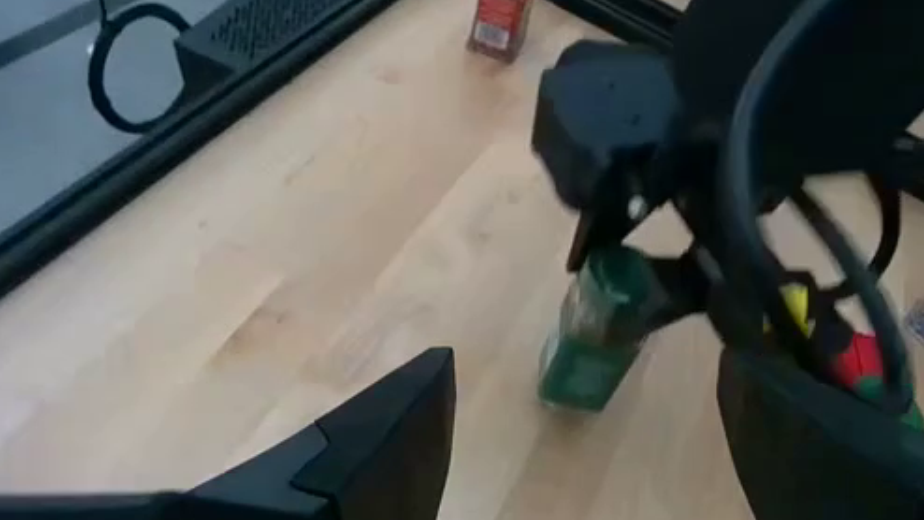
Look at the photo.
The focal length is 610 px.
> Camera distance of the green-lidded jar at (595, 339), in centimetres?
30.7cm
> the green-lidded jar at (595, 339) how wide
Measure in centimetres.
4.5cm
